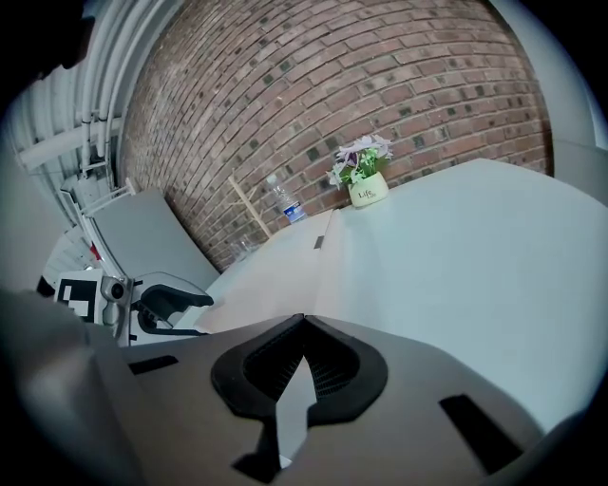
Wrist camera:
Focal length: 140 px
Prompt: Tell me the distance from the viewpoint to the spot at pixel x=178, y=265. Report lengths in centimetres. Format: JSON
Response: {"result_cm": 74.2}

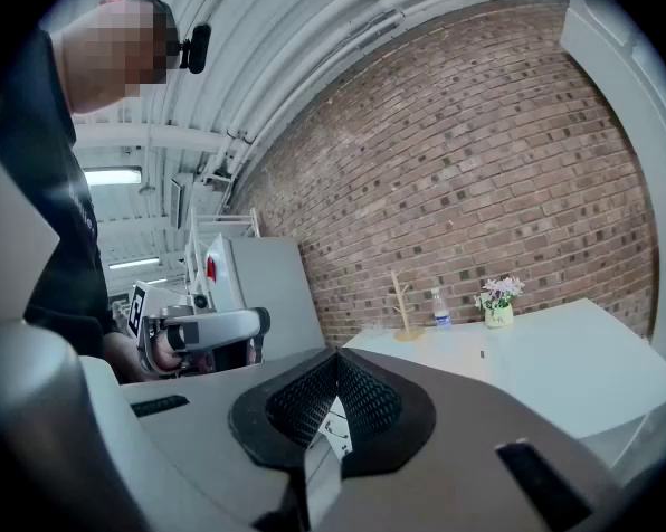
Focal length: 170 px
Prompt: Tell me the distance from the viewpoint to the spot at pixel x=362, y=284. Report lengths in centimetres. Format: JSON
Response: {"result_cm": 101.8}

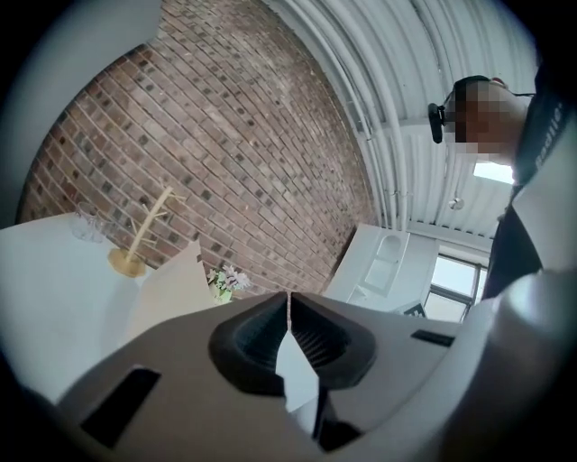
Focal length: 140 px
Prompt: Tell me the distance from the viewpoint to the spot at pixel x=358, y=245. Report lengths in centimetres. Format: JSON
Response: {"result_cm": 133.2}

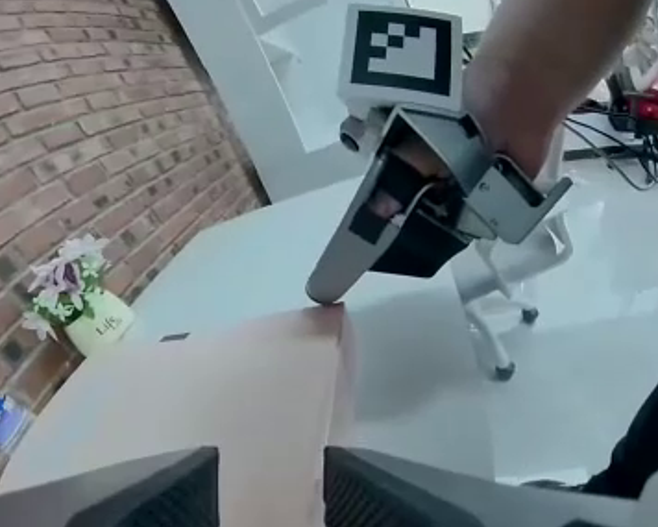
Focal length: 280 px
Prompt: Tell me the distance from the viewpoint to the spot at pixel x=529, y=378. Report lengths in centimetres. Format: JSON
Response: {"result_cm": 88.9}

